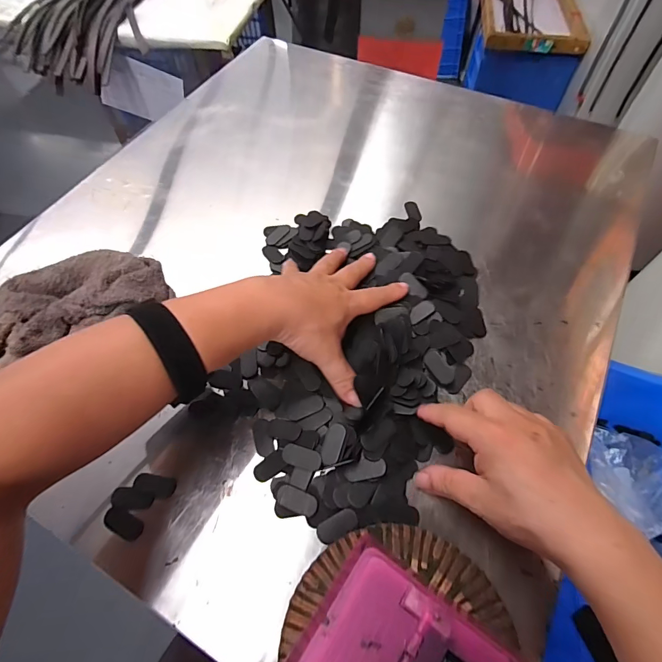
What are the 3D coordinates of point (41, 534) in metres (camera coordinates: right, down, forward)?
(-0.230, 0.162, 0.314)

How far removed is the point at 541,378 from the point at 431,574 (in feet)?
0.69

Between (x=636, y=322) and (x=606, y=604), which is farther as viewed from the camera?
(x=636, y=322)

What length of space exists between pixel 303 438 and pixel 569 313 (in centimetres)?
68.5

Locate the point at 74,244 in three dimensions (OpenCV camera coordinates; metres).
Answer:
(-0.313, -0.106, 0.483)

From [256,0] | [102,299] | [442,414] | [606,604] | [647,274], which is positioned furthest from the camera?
[647,274]

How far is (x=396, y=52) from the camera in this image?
3.289 feet

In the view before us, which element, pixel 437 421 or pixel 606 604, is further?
pixel 437 421

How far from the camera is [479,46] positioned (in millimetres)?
1812

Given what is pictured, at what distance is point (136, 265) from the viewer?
388 millimetres

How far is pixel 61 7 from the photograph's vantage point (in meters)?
0.84

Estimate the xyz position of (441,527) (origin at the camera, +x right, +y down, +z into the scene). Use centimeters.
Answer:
(8.6, 15.3, 30.7)

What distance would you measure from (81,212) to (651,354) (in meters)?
1.26

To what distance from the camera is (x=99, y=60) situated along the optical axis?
2.697 feet

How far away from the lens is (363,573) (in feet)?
0.74

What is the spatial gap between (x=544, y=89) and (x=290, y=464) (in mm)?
2170

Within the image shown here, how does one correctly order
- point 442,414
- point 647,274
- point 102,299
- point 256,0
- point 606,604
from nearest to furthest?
point 606,604 → point 442,414 → point 102,299 → point 256,0 → point 647,274

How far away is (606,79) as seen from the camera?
56.10 inches

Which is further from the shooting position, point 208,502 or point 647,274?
point 647,274

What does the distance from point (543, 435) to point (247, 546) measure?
1.225 feet

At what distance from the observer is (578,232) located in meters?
1.03

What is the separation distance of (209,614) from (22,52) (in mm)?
1106

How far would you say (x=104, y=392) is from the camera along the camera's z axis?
223 millimetres
